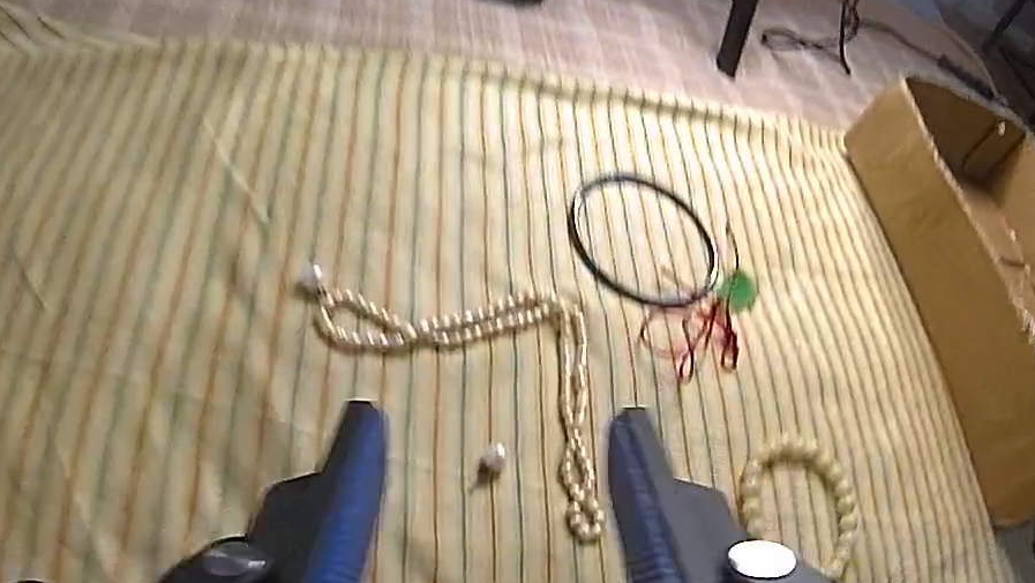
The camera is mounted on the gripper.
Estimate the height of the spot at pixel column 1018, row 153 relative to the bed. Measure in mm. 50 millimeters
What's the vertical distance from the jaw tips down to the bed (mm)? 89 millimeters
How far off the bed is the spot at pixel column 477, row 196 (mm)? 0 millimeters
